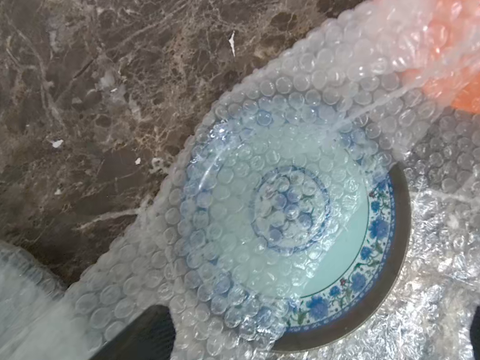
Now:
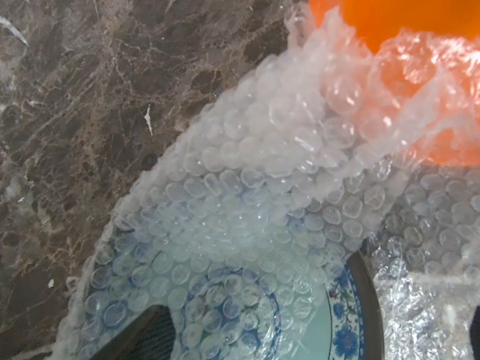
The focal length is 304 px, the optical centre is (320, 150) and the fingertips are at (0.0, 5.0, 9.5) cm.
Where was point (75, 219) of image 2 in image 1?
[163, 113]
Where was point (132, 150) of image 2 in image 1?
[217, 65]
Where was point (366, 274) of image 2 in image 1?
[402, 180]
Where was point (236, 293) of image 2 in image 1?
[298, 185]
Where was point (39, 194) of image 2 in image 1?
[131, 88]
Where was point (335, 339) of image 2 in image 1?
[370, 226]
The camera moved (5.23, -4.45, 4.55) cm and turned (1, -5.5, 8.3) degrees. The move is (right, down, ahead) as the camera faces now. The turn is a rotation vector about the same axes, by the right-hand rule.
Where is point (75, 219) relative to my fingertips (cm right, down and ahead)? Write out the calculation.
Match in image 1: (163, 113)
Lens distortion: small
Corrected for the turn = (163, 113) rotated by (-1, 5.5, -8.3) degrees = (195, 140)
Parallax in x = 195 - 75 = 120 px
Pixels from centre = 195 - 320 = -125 px
Depth = (focal length * move right - pixels from centre * move ahead) / parallax = (304 * 5.23 - (-125) * 4.55) / 120 = (1589.92 - (-568.75)) / 120 = 2158.67 / 120 = 18.0 cm
Right of the camera ~ -14.6 cm
Down from the camera ~ 3.8 cm
Offset = (right, down, depth) - fingertips = (-14.6, 3.8, 18.0) - (0.0, 5.0, 9.5) = (-14.6, -1.2, 8.5) cm
If I closed now, would that point be between the fingertips? no
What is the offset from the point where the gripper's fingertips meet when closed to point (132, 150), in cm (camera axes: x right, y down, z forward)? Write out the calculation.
Match in image 1: (217, 65)
Lens distortion: small
Corrected for the turn = (217, 65) rotated by (-1, 5.5, -8.3) degrees = (239, 86)
Parallax in x = 239 - 132 = 107 px
Pixels from centre = 239 - 320 = -81 px
Depth = (focal length * move right - pixels from centre * move ahead) / parallax = (304 * 5.23 - (-81) * 4.55) / 107 = (1589.92 - (-368.55)) / 107 = 1958.47 / 107 = 18.3 cm
Right of the camera = (x - centre x) * depth / focal length = (132 - 320) * 18.3 / 304 = -11.3 cm
Down from the camera = (y - centre y) * depth / focal length = (150 - 150) * 18.3 / 304 = 0.0 cm
Offset = (right, down, depth) - fingertips = (-11.3, 0.0, 18.3) - (0.0, 5.0, 9.5) = (-11.3, -5.0, 8.8) cm
If I closed now, would that point be between the fingertips? no
